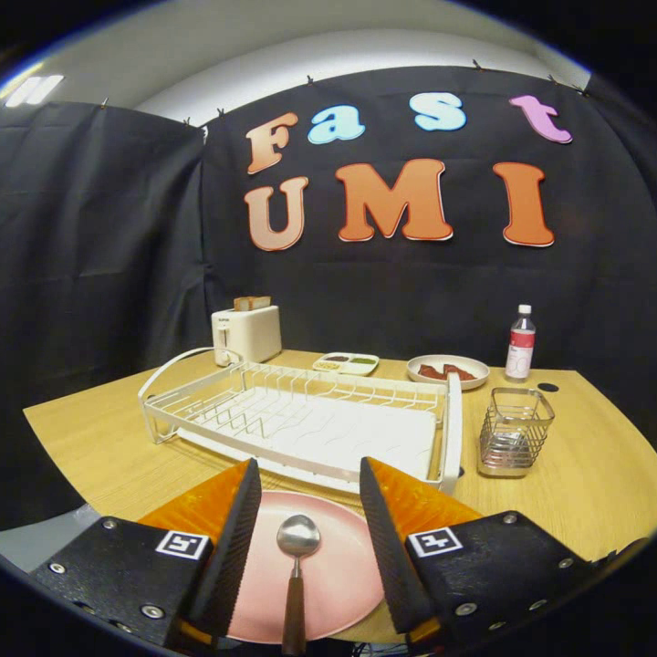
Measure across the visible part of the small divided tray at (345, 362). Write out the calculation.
True size ~ 14.3 cm
Opposite edges: (317, 360), (377, 366)
Size in pixels = sqrt((377 - 317)**2 + (366 - 360)**2) = 60 px
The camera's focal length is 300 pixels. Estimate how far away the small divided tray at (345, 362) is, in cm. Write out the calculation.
Distance from the camera = focal length * true size / size in pixels = 300 * 14.3 / 60 = 71.5 cm
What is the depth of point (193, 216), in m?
1.067
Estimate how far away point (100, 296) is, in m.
0.825
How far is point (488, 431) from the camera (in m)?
0.268
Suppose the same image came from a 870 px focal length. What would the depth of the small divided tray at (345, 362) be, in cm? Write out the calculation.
Distance from the camera = focal length * true size / size in pixels = 870 * 14.3 / 60 = 207.3 cm
